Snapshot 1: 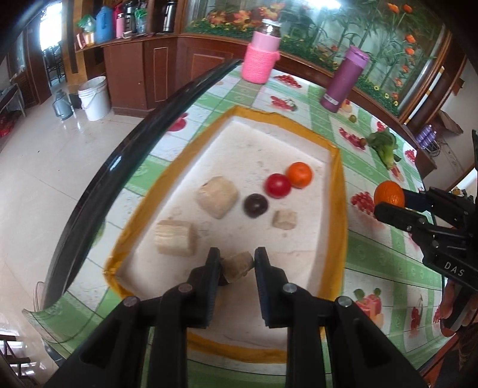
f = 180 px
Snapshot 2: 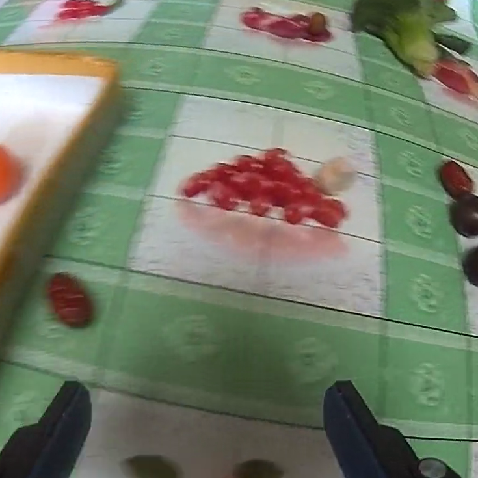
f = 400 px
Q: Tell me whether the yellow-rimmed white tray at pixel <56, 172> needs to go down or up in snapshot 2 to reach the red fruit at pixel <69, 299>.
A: down
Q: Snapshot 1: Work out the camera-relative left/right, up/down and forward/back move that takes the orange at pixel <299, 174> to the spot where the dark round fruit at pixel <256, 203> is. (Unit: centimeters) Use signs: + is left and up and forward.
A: [+5.8, -3.8, -2.6]
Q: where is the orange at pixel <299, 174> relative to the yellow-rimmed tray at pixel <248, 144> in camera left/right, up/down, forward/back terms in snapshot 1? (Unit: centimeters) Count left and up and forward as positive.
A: [-6.2, -5.1, -4.3]
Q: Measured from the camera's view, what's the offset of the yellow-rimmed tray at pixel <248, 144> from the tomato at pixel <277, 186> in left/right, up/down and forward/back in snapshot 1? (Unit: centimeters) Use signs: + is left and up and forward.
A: [+3.1, +6.9, +5.5]
